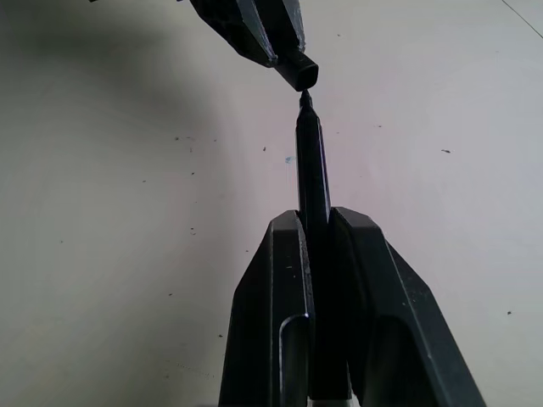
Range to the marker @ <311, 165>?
0.096 meters

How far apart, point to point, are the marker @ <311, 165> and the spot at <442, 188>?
0.089 meters

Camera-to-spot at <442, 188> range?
0.153 meters

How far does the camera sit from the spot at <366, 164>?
0.158 meters

